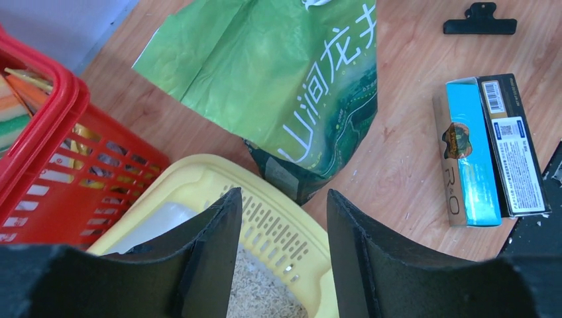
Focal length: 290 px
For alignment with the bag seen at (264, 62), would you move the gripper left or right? It's left for the bag.
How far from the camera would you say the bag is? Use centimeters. Maybe 22 centimeters.
